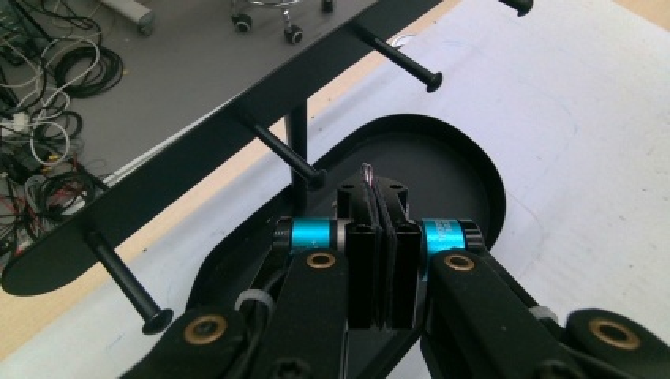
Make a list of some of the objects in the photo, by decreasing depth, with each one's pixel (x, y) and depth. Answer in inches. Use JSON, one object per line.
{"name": "tangled cable", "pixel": [108, 71], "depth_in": 43.7}
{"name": "black metal rack", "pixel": [67, 251], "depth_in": 4.3}

